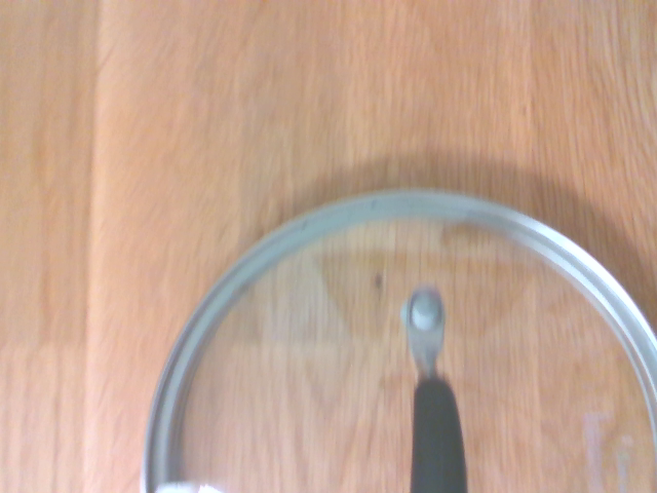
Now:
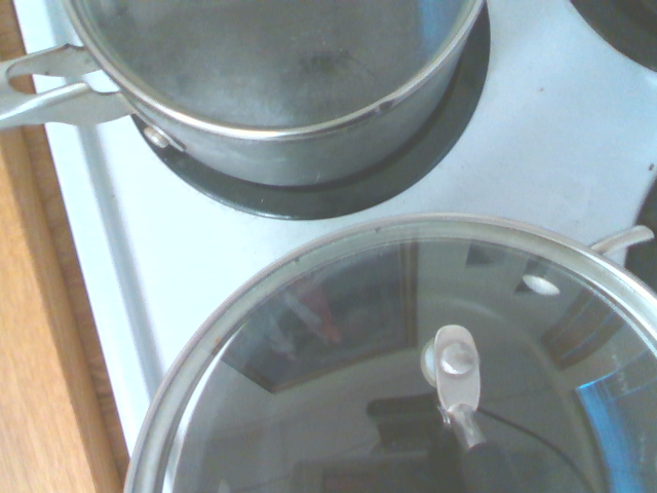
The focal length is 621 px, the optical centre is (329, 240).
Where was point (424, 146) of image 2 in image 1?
out of view
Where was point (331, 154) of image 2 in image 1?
out of view
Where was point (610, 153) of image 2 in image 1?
out of view
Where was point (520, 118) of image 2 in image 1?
out of view
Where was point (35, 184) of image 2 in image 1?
out of view
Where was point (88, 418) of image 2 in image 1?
out of view
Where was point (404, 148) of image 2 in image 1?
out of view
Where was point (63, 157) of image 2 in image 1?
out of view
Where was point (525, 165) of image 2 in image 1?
out of view
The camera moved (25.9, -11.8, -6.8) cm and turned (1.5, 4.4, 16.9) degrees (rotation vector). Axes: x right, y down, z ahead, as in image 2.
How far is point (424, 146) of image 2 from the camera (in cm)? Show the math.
In image 1: out of view, so can't triangulate
Depth ≈ 30.1 cm
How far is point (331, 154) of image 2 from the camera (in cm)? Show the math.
In image 1: out of view, so can't triangulate
Depth ≈ 23.7 cm
